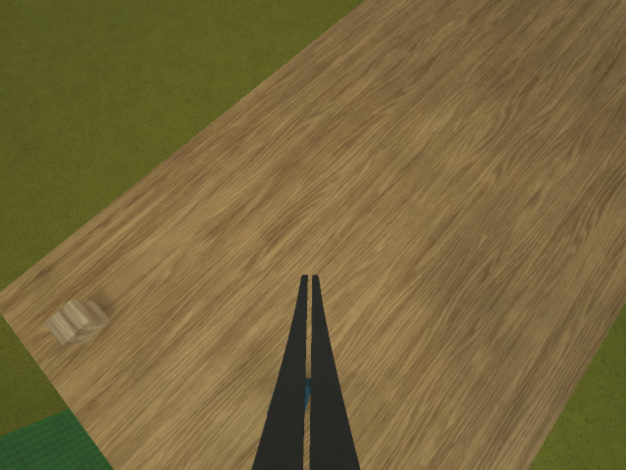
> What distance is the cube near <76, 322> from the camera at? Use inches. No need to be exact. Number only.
10
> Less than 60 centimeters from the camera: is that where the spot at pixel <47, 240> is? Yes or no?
No.
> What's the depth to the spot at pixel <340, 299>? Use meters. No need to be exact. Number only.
0.30
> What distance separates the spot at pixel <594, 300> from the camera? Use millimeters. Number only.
302
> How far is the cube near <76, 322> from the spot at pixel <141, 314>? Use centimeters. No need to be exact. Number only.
5
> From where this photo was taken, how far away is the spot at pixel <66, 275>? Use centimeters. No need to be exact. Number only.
30
